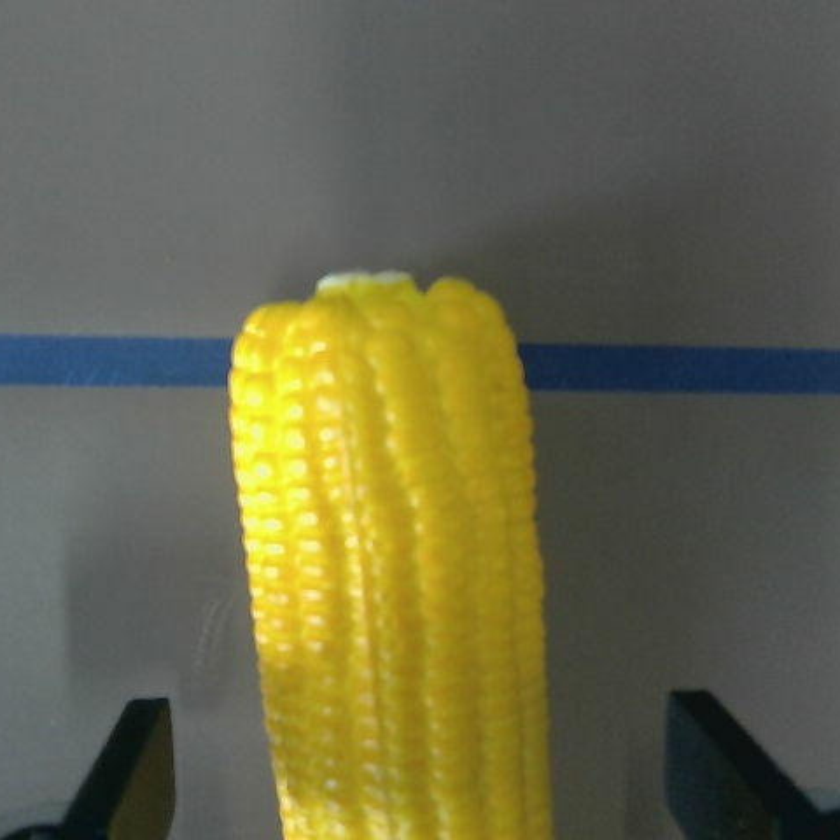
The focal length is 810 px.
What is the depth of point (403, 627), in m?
0.125
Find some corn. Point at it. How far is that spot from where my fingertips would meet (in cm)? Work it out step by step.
Where the fingertips would meet: pixel (412, 713), depth ≈ 16.0 cm
Corn: pixel (382, 419), depth ≈ 12.2 cm
Forward = object depth − fingertip depth = 12.2 − 16.0 = -3.8 cm
Right of the fingertips ≈ -0.7 cm
Down from the fingertips ≈ -5.8 cm
Straight-line distance = √(forward² + right² + down²) = √((-3.8)² + (-0.7)² + (-5.8)²) = 7.0 cm
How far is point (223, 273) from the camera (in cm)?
16.6
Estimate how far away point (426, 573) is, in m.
0.124
